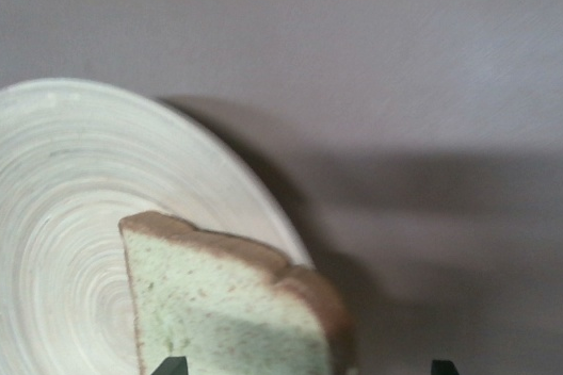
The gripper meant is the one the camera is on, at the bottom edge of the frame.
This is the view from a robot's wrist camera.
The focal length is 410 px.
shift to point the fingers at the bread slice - Left by 2.3cm; up by 0.9cm
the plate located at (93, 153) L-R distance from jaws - Left by 12.0cm
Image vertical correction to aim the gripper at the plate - Up
